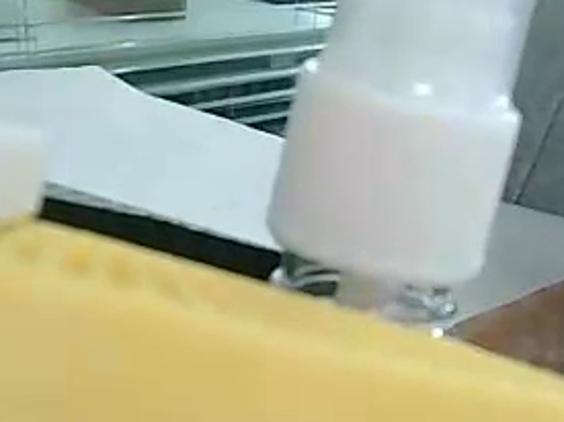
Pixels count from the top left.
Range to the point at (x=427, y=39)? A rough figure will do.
90 millimetres
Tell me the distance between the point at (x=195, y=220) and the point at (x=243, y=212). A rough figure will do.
28 millimetres
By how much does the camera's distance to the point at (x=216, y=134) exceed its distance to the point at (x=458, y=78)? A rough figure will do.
567 millimetres
